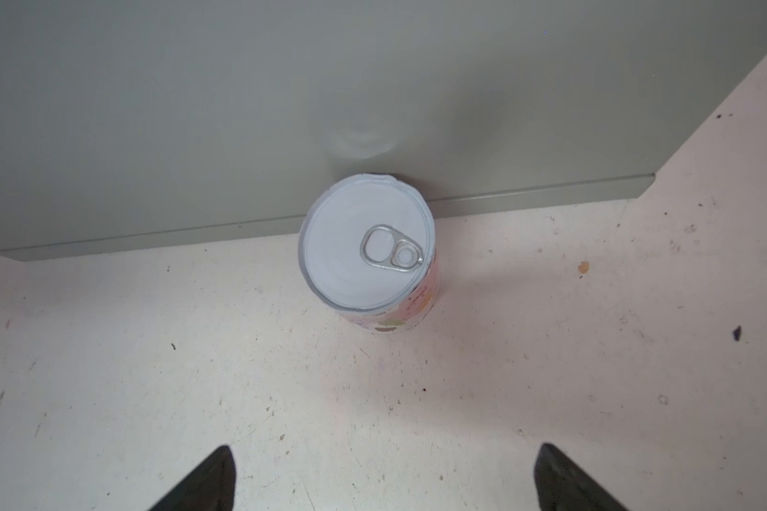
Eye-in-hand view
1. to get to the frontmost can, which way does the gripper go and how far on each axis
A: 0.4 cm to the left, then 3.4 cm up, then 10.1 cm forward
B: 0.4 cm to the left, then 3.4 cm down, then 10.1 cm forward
A: 0.4 cm to the left, then 3.4 cm up, then 10.1 cm forward
